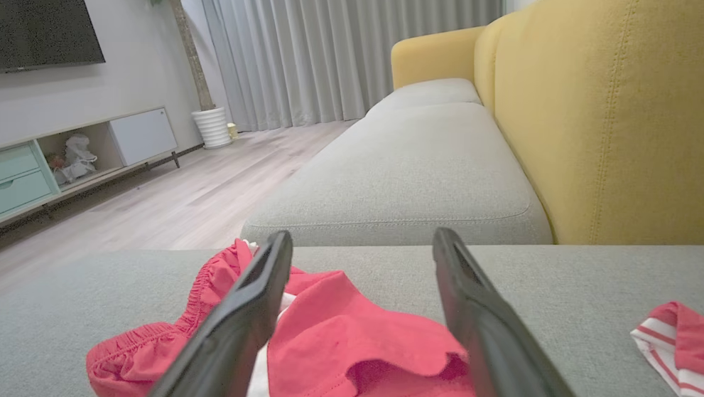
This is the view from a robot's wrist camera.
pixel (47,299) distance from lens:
43 cm
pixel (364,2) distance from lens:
345 cm
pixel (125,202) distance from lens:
219 cm
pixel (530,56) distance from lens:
74 cm
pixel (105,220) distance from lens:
193 cm
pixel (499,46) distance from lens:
128 cm
